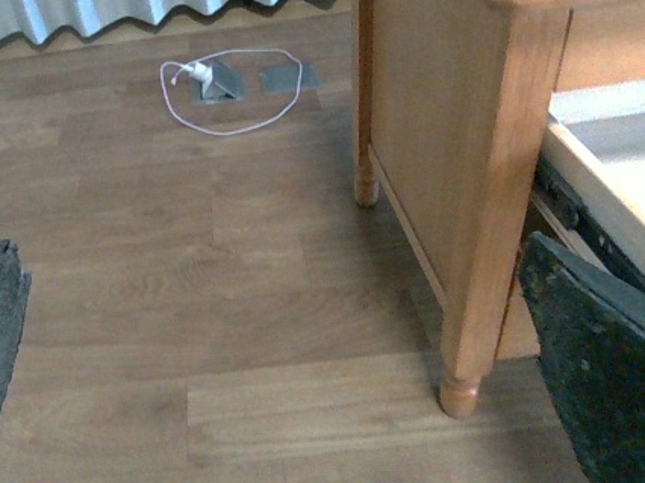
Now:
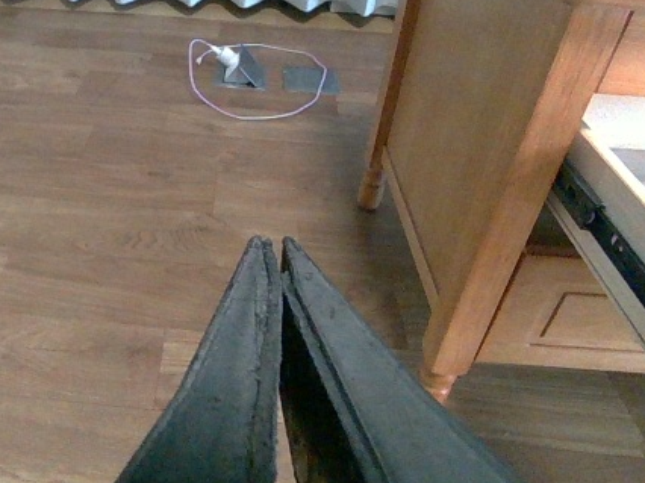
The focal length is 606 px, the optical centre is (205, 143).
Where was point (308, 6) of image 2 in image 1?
[272, 0]
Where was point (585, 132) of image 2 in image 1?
[553, 127]
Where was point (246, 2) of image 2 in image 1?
[209, 8]
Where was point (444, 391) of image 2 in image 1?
[472, 391]
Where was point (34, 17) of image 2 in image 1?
[3, 70]
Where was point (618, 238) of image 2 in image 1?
[605, 239]
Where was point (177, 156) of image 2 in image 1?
[169, 188]
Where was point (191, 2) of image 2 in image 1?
[155, 20]
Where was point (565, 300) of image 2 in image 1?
hidden
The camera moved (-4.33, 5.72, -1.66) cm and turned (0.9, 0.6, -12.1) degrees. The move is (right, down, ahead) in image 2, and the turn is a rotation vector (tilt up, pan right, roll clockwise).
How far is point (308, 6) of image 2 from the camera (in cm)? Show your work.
Same point in image 1: (272, 0)
Lens distortion: small
Corrected for the turn = (272, 0) rotated by (-0.9, -0.6, 12.1) degrees = (293, 27)
Parallax in y = 27 − 6 = 21 px
Pixels from centre = 27 − 143 = -116 px
Depth = (focal length × move down − pixels from centre × move ahead) / parallax = (606 × 5.72 − (-116) × (-1.66)) / 21 = (3466.32 − 192.56) / 21 = 3273.76 / 21 = 155.9 cm
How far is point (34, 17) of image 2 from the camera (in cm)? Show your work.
Same point in image 1: (3, 70)
Lens distortion: small
Corrected for the turn = (3, 70) rotated by (-0.9, -0.6, 12.1) degrees = (15, 38)
Parallax in y = 38 − 17 = 21 px
Pixels from centre = 38 − 143 = -105 px
Depth = (focal length × move down − pixels from centre × move ahead) / parallax = (606 × 5.72 − (-105) × (-1.66)) / 21 = (3466.32 − 174.3) / 21 = 3292.02 / 21 = 156.8 cm
